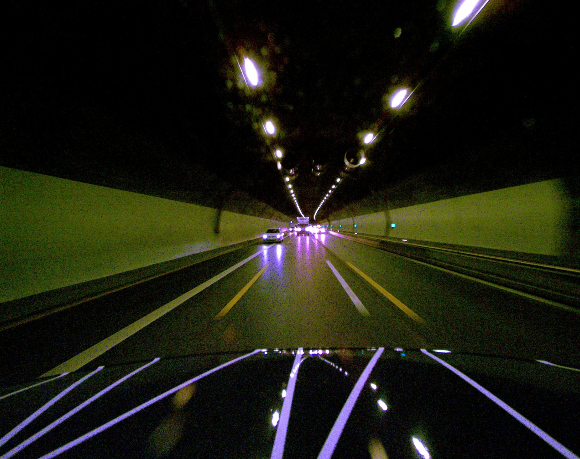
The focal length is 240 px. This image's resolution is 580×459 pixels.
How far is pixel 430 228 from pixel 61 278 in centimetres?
2092

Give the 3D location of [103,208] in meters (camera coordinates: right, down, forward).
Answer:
(-6.21, -0.69, 8.33)

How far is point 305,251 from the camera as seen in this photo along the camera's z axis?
47.2 ft

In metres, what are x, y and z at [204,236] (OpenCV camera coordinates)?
(-5.74, 0.49, 16.63)

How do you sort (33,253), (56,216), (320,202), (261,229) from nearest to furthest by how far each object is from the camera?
(33,253) < (56,216) < (261,229) < (320,202)

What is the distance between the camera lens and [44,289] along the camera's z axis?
251 inches

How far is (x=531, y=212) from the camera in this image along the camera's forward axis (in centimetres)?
1005

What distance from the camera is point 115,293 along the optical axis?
666 centimetres

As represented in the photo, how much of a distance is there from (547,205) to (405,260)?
21.5 ft

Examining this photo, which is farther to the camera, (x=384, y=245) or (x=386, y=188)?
(x=386, y=188)

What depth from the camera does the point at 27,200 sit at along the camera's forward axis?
614 cm

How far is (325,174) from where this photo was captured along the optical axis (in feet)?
103

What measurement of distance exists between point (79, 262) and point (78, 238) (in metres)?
0.74

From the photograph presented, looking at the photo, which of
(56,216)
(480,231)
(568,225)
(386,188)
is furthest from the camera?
(386,188)

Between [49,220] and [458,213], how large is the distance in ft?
63.4

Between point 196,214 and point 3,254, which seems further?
point 196,214

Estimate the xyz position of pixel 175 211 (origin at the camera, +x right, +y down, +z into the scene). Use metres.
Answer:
(-5.91, -0.91, 12.71)

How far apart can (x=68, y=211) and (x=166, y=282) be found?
3337 mm

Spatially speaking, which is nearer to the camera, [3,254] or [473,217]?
[3,254]

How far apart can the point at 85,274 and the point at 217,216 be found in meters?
11.4

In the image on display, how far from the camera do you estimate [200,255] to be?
14464mm

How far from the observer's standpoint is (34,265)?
630 centimetres

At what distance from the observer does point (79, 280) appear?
731cm
